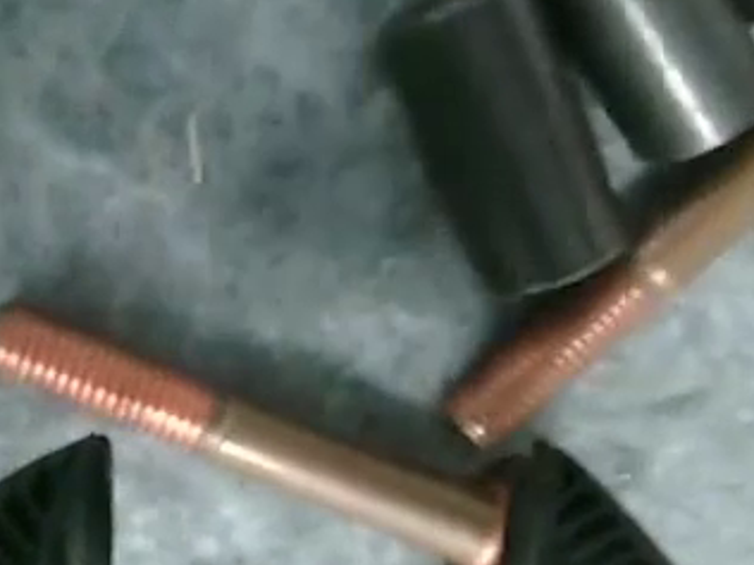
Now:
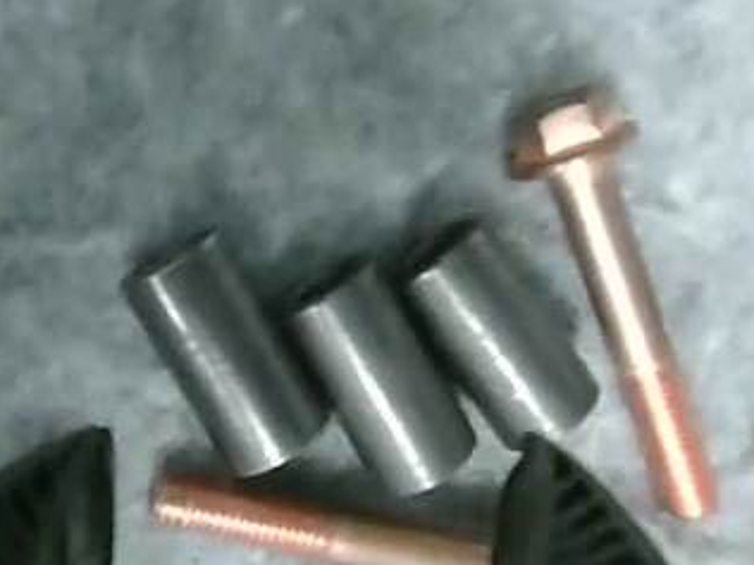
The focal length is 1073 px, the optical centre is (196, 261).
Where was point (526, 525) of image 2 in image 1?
on the gripper
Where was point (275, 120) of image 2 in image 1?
out of view
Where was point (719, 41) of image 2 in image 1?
out of view
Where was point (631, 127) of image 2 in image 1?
out of view
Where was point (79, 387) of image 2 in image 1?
out of view
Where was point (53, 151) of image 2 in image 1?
out of view
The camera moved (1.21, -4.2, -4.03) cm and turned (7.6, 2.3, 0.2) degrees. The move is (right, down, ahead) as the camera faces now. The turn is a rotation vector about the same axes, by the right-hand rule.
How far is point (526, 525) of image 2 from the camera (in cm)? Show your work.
Same point in image 1: it moves with the camera, so can't triangulate
Depth by eye ≈ 11.3 cm
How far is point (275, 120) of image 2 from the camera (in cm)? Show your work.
Same point in image 1: out of view, so can't triangulate
Depth by eye ≈ 17.0 cm
